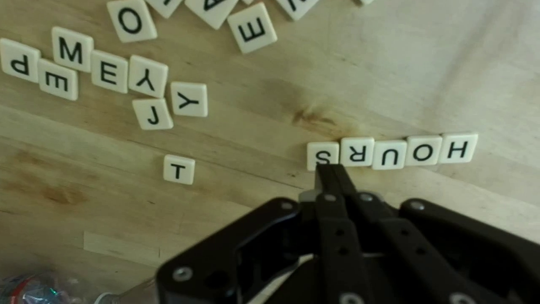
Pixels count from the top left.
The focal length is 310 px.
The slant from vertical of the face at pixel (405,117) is 90 degrees.
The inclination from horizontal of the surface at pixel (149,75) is 2 degrees.
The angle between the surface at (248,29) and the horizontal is 1 degree.
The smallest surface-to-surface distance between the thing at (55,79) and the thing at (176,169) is 57 mm.
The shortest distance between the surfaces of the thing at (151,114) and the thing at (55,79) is 30 mm.
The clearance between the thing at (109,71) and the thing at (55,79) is 8 mm.
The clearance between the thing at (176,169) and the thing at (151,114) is 18 mm.
